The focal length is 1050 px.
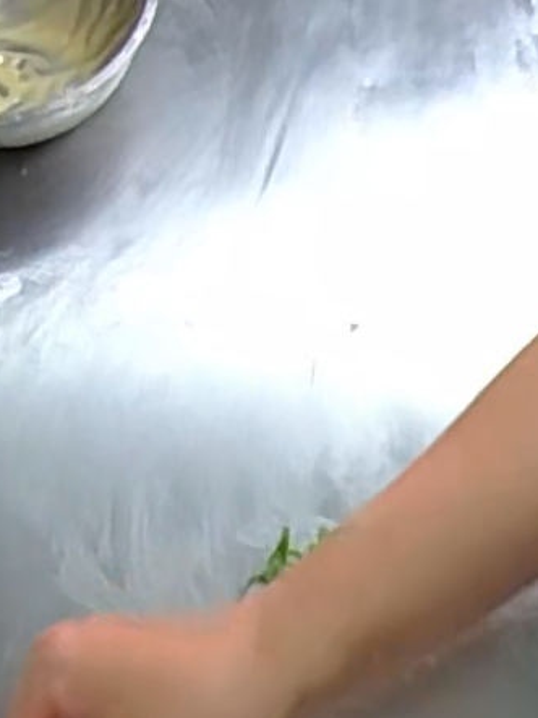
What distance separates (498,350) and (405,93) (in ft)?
0.51

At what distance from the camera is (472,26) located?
1.957 feet

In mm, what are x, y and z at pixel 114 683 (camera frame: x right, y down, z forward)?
(-51, 106, 349)

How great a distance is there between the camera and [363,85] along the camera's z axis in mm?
585

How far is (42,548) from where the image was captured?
1.574ft

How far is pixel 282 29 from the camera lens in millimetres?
602

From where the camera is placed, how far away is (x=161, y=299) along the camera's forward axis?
21.09 inches

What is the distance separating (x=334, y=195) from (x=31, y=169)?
165 mm

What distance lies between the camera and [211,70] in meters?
0.59

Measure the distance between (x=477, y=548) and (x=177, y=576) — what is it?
172 millimetres

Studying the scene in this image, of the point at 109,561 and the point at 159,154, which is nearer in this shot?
the point at 109,561

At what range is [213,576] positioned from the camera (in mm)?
465

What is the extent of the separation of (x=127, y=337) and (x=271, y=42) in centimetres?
20.0

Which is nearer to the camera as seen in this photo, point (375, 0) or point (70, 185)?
point (70, 185)

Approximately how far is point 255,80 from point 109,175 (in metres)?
0.10

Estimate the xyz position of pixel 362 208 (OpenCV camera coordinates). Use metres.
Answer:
(0.050, -0.082, 0.569)

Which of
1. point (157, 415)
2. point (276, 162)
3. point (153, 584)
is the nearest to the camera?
point (153, 584)

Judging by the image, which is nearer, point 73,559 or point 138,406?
point 73,559

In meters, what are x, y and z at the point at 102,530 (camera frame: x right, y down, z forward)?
(-0.075, 0.077, 0.474)

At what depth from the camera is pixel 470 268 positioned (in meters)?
0.56

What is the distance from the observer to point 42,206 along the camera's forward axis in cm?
54.8

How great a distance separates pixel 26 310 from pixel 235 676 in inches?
9.78

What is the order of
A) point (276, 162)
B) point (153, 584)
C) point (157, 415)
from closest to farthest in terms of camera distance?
point (153, 584) → point (157, 415) → point (276, 162)
